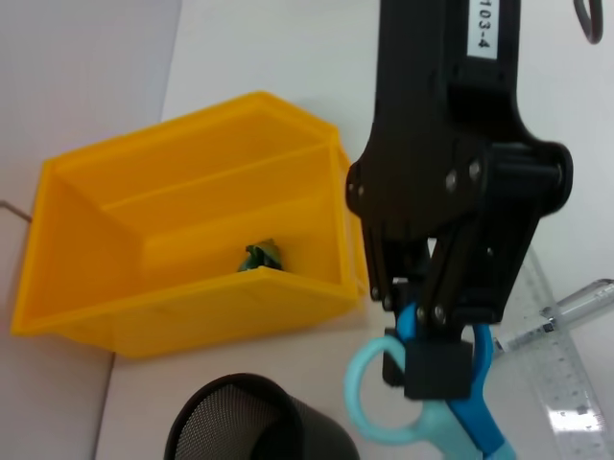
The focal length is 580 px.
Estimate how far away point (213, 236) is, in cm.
50.5
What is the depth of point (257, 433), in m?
0.397
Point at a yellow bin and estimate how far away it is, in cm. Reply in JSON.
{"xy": [148, 216], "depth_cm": 49.6}
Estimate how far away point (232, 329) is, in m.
0.417
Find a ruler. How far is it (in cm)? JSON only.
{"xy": [533, 333], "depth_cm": 36.9}
